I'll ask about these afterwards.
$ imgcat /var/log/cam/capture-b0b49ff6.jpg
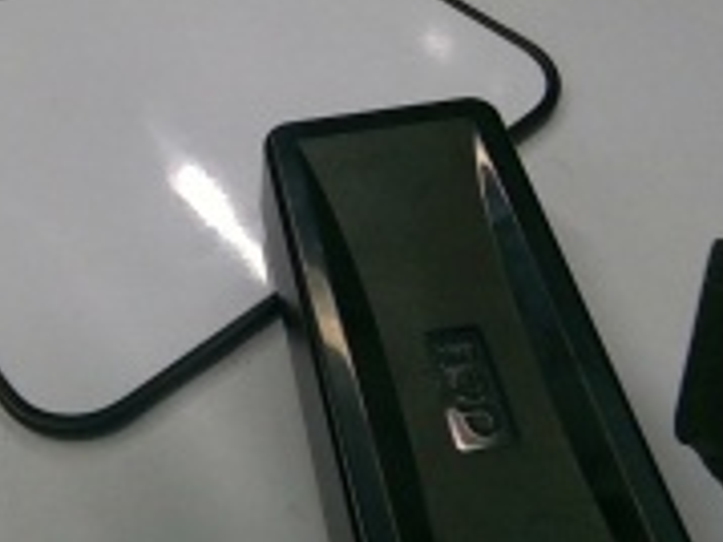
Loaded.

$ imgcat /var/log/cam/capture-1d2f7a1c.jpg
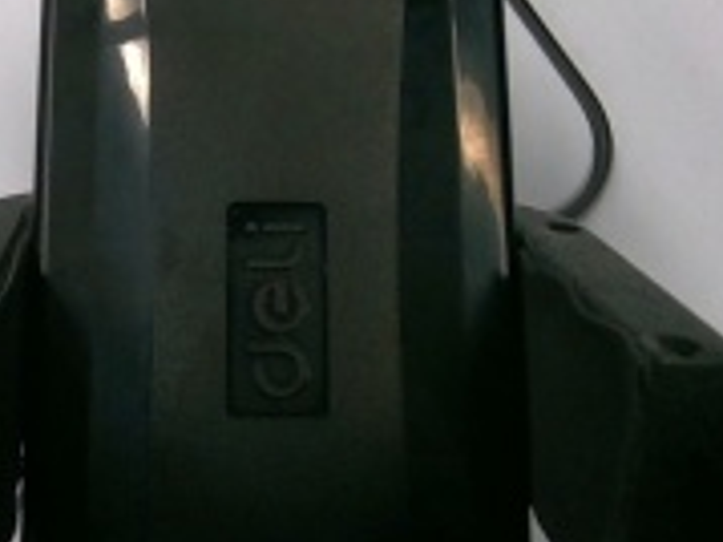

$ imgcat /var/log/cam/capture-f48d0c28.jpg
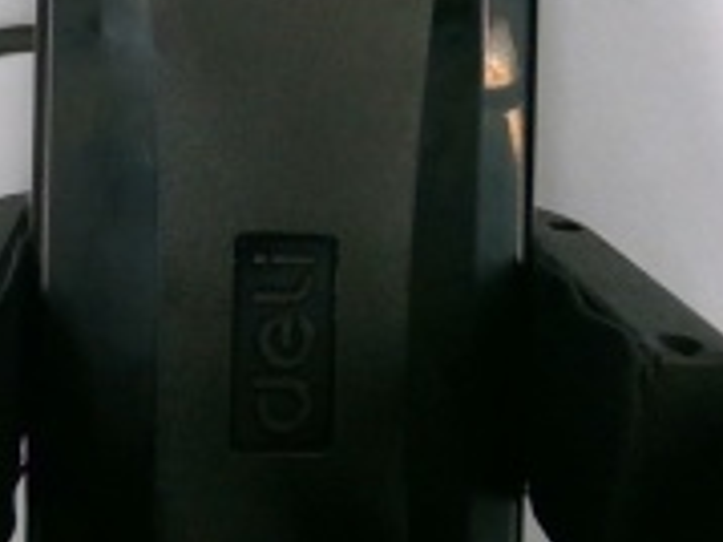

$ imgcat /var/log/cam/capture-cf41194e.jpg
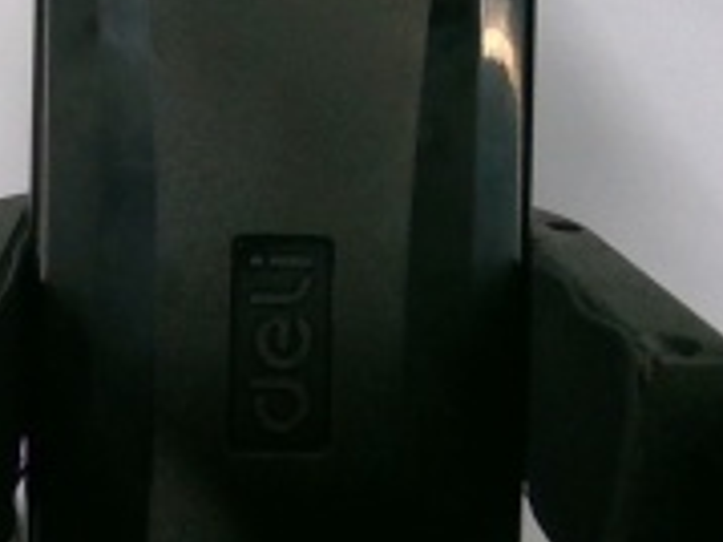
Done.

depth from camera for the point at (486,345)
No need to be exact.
83 mm.
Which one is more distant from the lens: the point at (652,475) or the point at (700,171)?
The point at (700,171).
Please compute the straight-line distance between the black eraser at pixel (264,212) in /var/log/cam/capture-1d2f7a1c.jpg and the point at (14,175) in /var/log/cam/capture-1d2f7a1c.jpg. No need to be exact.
98 mm.
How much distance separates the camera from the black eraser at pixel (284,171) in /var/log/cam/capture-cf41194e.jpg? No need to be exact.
77 mm.
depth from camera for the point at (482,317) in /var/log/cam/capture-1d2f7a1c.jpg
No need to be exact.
84 mm.
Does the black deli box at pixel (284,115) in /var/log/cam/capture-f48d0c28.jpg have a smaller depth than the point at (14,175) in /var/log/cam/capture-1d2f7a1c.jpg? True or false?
True.
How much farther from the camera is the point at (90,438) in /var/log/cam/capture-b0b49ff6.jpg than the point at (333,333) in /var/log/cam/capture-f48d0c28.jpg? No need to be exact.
95 mm.
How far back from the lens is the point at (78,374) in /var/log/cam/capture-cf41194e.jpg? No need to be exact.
75 mm.
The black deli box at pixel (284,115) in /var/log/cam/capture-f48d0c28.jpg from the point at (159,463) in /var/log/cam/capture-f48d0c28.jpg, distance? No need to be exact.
32 mm.
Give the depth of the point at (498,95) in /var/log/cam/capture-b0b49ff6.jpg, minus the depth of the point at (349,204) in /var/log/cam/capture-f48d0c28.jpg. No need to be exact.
152 mm.
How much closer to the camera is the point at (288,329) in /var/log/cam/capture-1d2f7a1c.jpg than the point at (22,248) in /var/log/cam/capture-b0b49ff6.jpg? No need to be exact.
116 mm.
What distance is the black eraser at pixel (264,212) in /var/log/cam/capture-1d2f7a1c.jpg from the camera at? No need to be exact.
79 mm.
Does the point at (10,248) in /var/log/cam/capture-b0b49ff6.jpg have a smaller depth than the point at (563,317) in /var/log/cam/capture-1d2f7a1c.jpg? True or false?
False.
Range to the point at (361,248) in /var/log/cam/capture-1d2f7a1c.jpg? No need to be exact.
81 mm.
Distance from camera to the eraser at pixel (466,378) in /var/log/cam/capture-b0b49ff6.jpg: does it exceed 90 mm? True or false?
True.
